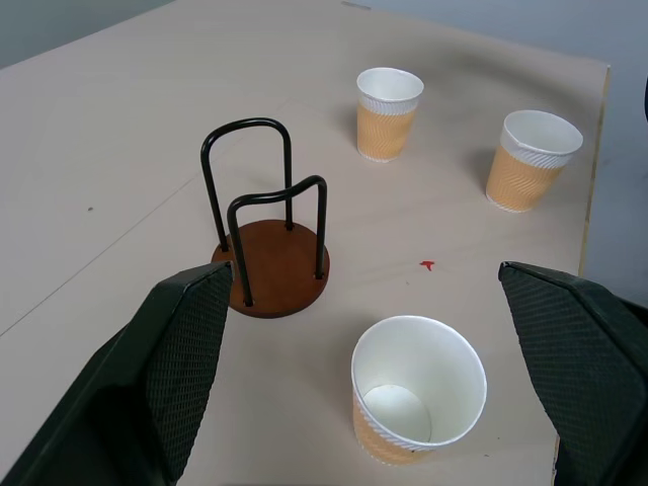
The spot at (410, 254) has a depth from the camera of 37.2 cm.
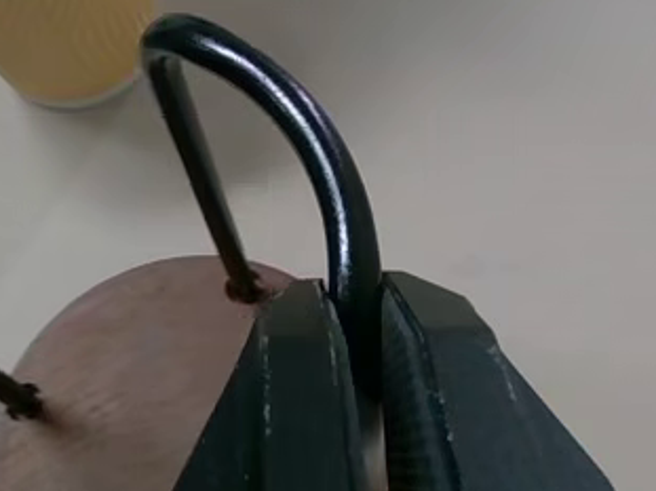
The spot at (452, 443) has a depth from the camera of 6.8 cm.
